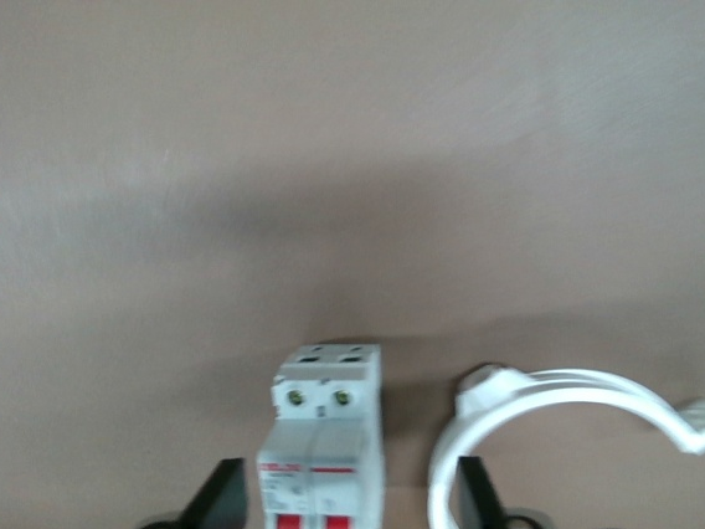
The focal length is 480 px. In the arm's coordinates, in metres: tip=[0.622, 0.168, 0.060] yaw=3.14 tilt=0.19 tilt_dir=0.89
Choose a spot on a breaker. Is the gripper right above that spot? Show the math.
Breaker: pixel (320, 477)
Going straight down, the gripper lands at: (351, 474)
Error right in the image ≈ -0.010 m
Error up in the image ≈ 0.000 m
Image right, in the arm's axes = (cos(yaw), sin(yaw)) = (cos(3.14), sin(3.14)) = (-1.000, 0.002)
Image up, in the arm's axes = (-sin(yaw), cos(yaw)) = (-0.002, -1.000)
Move = error right × image right + error up × image up = -0.010 × (-1.000, 0.002) + 0.000 × (-0.002, -1.000) = (0.010, 0.000) m
Target = tip + move = (0.622, 0.168) + (0.010, 0.000) = (0.632, 0.168) m
Distance to move = √(0.010² + 0.000²) = 0.010 m
Lined up (within 0.02 m)? 0.010 < 0.02, so yes
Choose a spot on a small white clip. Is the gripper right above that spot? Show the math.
Small white clip: pixel (489, 396)
Going straight down, the gripper lands at: (351, 474)
Error right in the image ≈ 0.051 m
Error up in the image ≈ 0.008 m
Image right, in the arm's axes = (cos(yaw), sin(yaw)) = (cos(3.14), sin(3.14)) = (-1.000, 0.002)
Image up, in the arm's axes = (-sin(yaw), cos(yaw)) = (-0.002, -1.000)
Move = error right × image right + error up × image up = 0.051 × (-1.000, 0.002) + 0.008 × (-0.002, -1.000) = (-0.051, -0.008) m
Target = tip + move = (0.622, 0.168) + (-0.051, -0.008) = (0.571, 0.160) m
Distance to move = √((-0.051)² + (-0.008)²) = 0.052 m
Lined up (within 0.02 m)? 0.052 ≥ 0.02, so no
